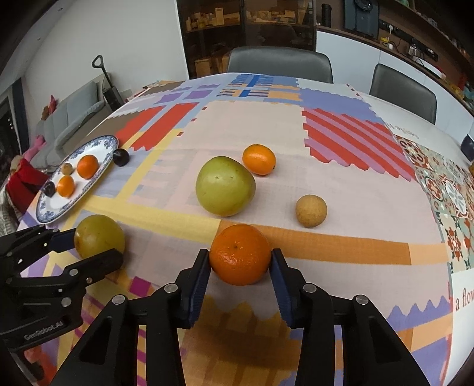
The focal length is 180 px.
(1) The small orange located at column 240, row 252 — how wide is it in reality, in m? Roughly is fine.
Solution: approx. 0.04 metres
(2) the dark fruit located at column 121, row 156 or the green-yellow fruit located at column 97, row 233 nearer to camera
Solution: the green-yellow fruit
(3) Roughly how far is the green-yellow fruit located at column 97, row 233 from the dark fruit located at column 121, row 156 in the actual scene, in m? Roughly is fine.
Solution: approx. 0.16 metres
(4) how far away is the small orange located at column 240, row 252 from the camera in this shot
Give it in m. Roughly is fine.
Solution: approx. 0.10 metres
